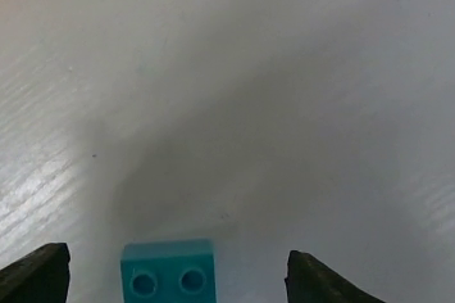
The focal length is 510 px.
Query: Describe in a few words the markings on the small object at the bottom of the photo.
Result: two round circles side by side
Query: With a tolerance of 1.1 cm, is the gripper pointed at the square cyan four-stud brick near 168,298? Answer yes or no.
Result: no
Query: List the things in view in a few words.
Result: teal block, black gripper fingers, pale grey surface
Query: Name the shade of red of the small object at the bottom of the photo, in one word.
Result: Teal
